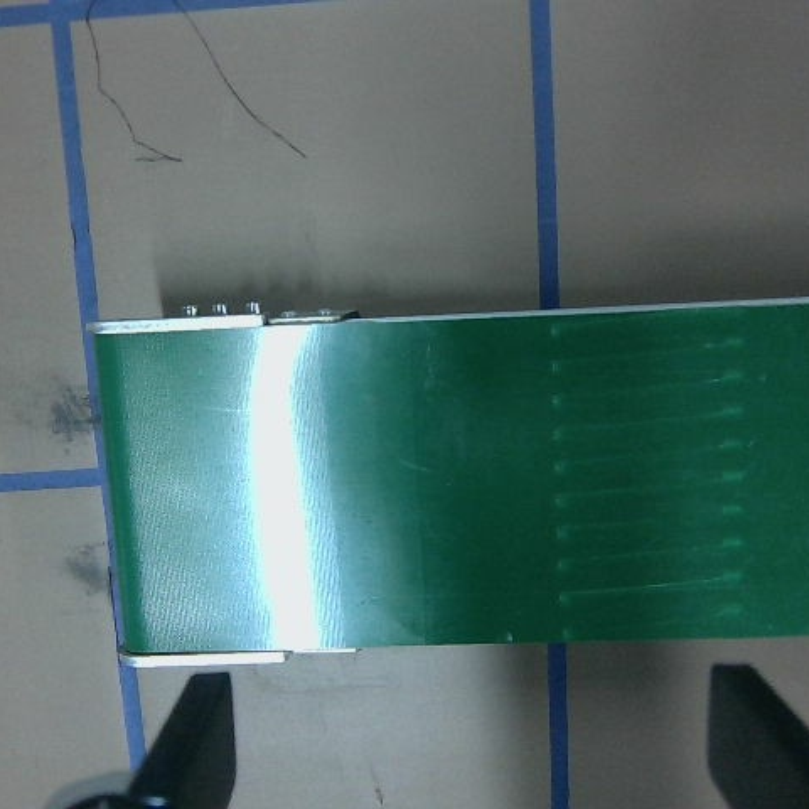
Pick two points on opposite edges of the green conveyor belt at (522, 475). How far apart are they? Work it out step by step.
Physical size ≈ 14.7 cm
Endpoints: (517, 316), (529, 641)
Apparent size = √((529 - 517)² + (641 - 316)²) = 325 px
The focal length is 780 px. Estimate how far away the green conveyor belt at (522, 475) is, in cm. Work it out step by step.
Distance from the camera = focal length · physical size / apparent size = 780 · 14.7 / 325 = 35.3 cm
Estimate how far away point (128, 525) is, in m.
0.358
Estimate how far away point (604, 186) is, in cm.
39.7
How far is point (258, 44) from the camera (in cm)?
39.5
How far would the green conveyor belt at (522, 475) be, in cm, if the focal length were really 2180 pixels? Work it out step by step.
Distance from the camera = focal length · physical size / apparent size = 2180 · 14.7 / 325 = 98.6 cm
